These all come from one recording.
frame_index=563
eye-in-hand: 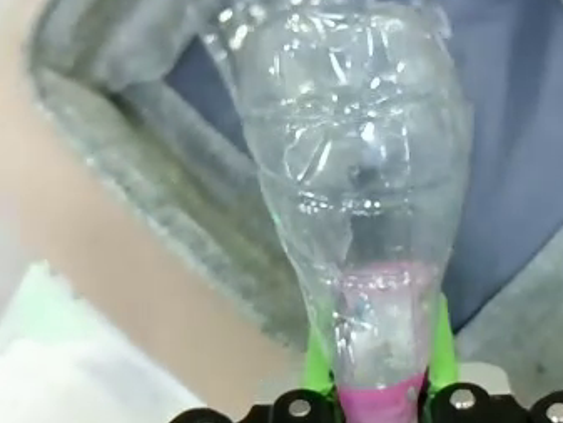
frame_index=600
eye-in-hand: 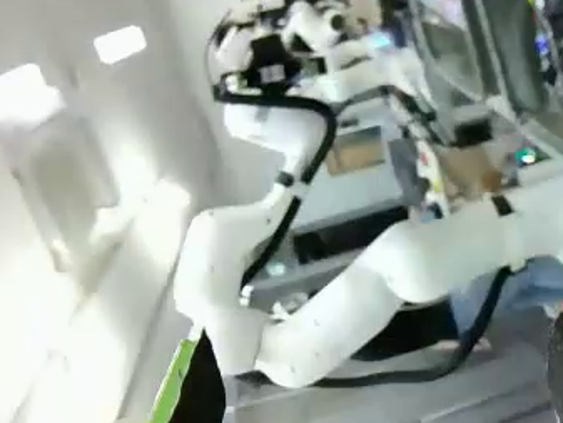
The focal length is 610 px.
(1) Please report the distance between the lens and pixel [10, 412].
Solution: 232 centimetres
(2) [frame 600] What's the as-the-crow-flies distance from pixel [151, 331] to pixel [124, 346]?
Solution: 45 centimetres
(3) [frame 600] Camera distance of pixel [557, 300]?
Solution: 265 centimetres
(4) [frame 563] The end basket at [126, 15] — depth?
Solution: 30 centimetres
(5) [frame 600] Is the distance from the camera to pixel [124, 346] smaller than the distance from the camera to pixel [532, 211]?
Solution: no
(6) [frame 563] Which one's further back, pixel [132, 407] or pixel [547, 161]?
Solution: pixel [132, 407]
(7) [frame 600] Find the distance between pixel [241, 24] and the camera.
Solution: 88 centimetres
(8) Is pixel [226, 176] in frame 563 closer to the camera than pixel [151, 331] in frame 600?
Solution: yes
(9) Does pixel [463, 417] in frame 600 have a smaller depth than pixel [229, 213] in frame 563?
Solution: no
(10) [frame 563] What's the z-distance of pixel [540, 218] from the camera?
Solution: 28 centimetres
